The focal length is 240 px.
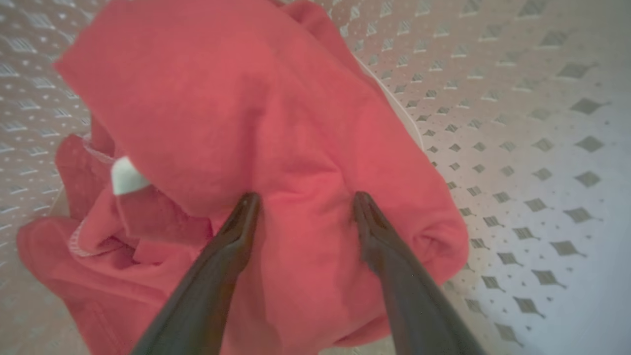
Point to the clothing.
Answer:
(276, 113)

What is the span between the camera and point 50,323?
0.146m
